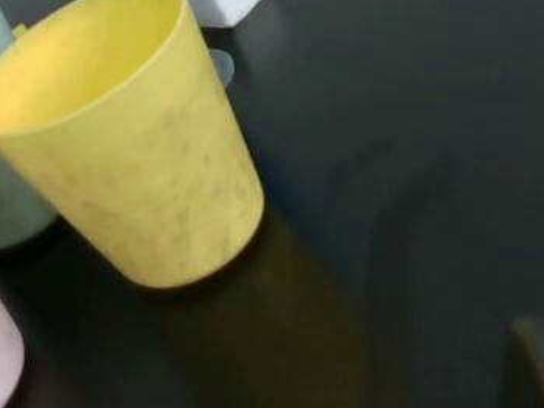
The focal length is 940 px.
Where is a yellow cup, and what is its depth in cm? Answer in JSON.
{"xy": [107, 108], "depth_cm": 26.5}
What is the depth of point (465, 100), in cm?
31.3
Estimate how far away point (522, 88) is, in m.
0.30
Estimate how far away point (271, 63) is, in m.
0.39
